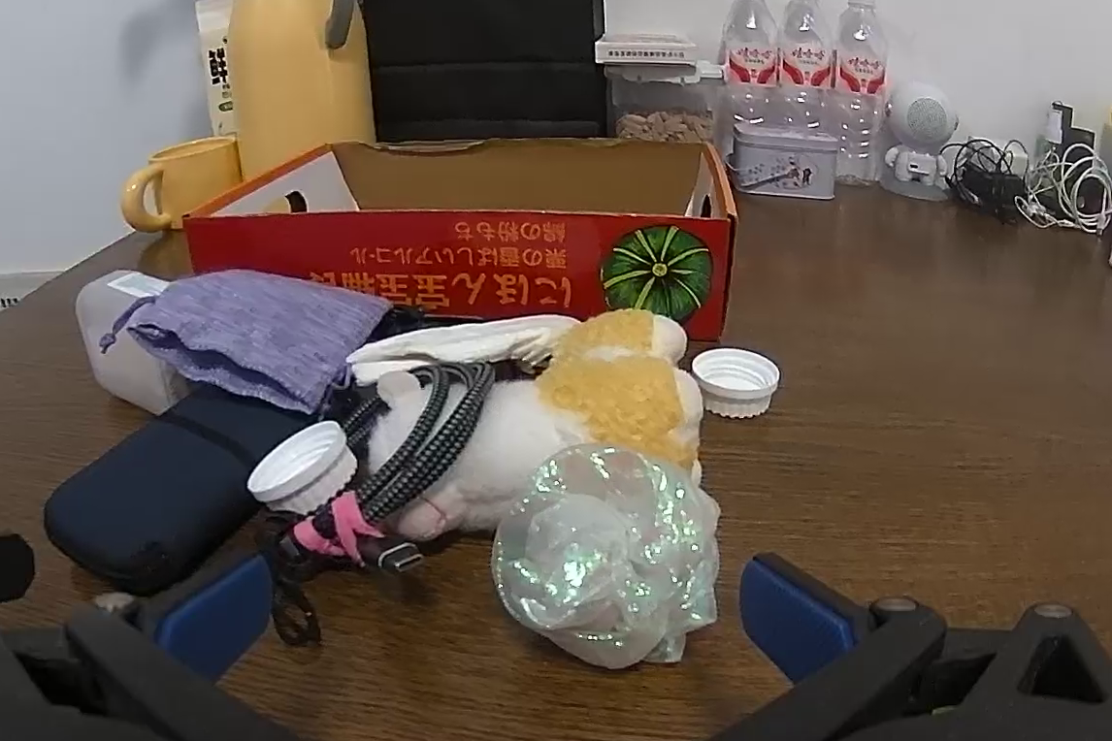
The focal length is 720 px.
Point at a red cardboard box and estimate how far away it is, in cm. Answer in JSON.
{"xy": [498, 228], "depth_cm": 37.7}
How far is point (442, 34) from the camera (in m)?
0.702
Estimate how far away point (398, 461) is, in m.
0.229
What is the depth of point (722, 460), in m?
0.295
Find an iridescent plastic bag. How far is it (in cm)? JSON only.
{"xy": [605, 552], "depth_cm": 18.2}
